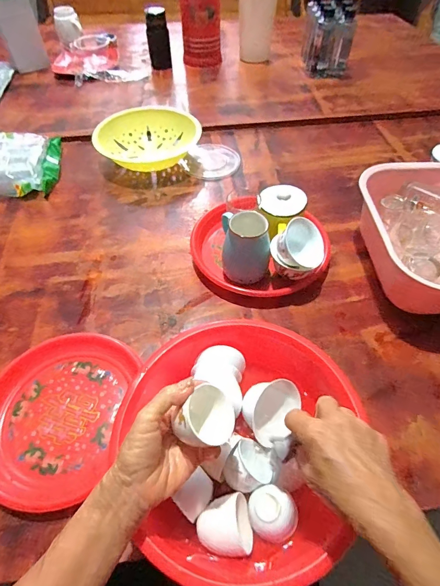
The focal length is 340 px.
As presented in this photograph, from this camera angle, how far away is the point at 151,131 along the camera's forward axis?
906 millimetres

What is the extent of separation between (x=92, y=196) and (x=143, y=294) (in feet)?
1.00

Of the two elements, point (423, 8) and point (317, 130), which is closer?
point (317, 130)

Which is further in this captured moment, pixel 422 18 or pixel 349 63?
pixel 422 18

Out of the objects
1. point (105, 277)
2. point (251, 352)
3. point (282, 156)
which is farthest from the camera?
point (282, 156)

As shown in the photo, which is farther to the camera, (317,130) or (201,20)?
(201,20)

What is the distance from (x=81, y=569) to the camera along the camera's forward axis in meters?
0.27

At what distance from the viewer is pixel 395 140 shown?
2.903ft

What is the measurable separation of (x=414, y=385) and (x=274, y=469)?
0.25 metres

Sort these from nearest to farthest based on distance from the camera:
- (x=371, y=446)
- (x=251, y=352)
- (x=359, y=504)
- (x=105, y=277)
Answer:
(x=359, y=504)
(x=371, y=446)
(x=251, y=352)
(x=105, y=277)

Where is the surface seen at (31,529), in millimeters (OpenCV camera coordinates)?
(-221, 277, 402)

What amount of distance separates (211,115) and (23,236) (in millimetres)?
602

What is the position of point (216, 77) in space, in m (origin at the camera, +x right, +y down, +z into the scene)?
(-0.011, -0.696, 1.107)

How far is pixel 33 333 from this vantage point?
0.56 meters

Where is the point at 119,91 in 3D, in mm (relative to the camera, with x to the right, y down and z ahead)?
(-309, -620, 1057)

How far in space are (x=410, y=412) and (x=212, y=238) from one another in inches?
17.21

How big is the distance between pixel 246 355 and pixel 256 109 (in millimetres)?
796

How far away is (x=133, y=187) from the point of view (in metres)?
0.78

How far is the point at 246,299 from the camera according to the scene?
1.951ft

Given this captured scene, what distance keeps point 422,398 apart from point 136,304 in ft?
1.51

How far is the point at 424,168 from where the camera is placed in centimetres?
61.1

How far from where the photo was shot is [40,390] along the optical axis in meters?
0.50

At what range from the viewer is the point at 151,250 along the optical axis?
0.67m
